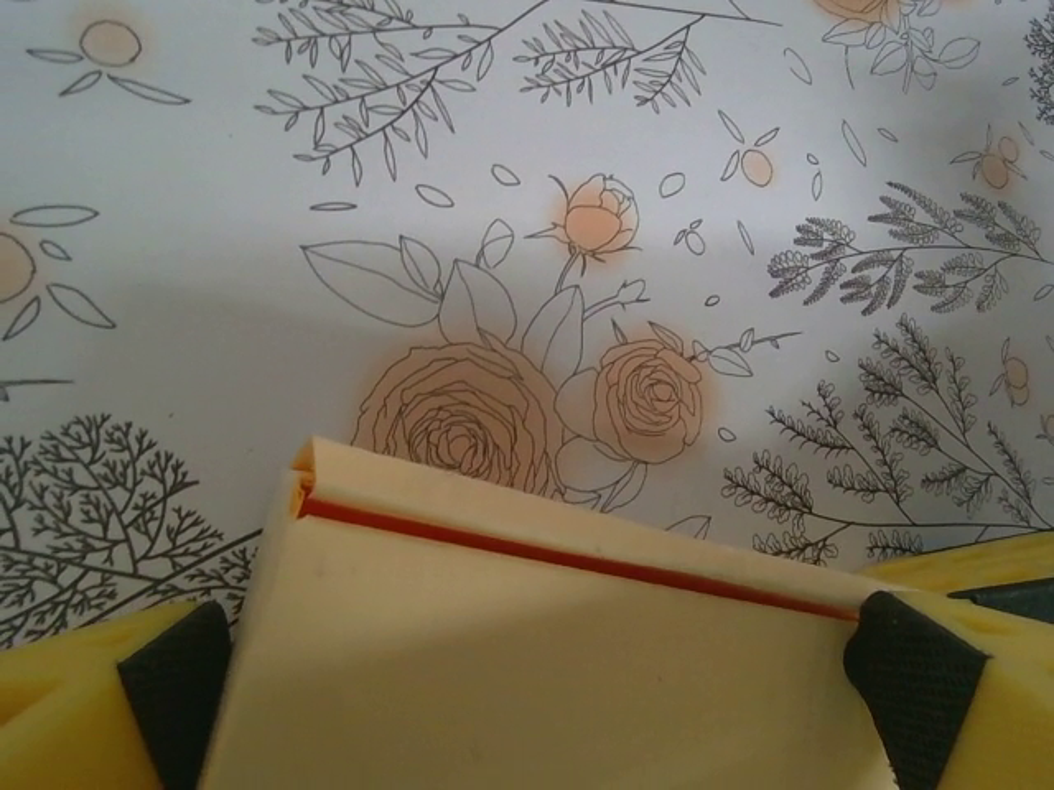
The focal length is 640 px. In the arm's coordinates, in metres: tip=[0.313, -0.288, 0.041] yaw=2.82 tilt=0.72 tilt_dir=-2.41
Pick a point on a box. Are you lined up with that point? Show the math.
Box: pixel (544, 660)
Spot straight below the gripper: (544, 630)
Gap right in the image ≈ -0.009 m
Gap up in the image ≈ 0.000 m
Image right, in the arm's axes = (cos(yaw), sin(yaw)) = (cos(2.82), sin(2.82)) = (-0.949, 0.316)
Image up, in the arm's axes = (-sin(yaw), cos(yaw)) = (-0.316, -0.949)
Move = gap right · image right + gap up · image up = -0.009 · (-0.949, 0.316) + 0.000 · (-0.316, -0.949) = (0.009, -0.003) m
Target = tip + move = (0.313, -0.288) + (0.009, -0.003) = (0.322, -0.291) m
Length of the move = √(0.009² + (-0.003)²) = 0.009 m
Lined up (within 0.02 m)? 0.009 < 0.02, so yes
